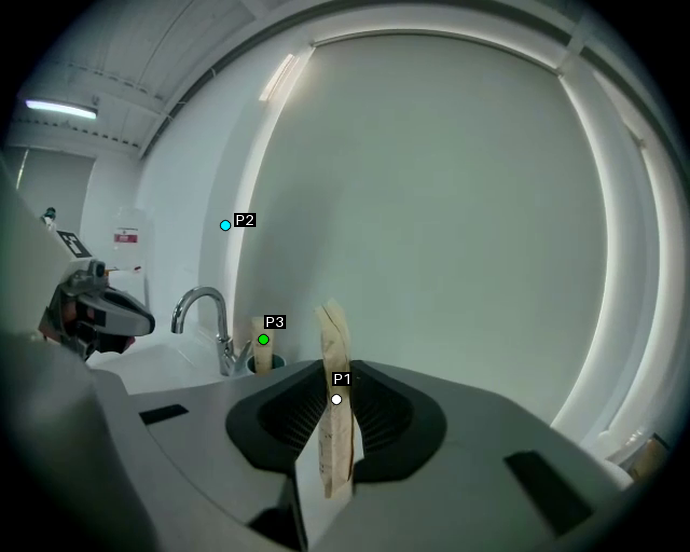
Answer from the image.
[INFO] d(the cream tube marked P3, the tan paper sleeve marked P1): 25.7 cm
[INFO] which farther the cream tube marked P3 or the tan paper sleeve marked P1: the cream tube
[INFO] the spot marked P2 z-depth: 50.8 cm
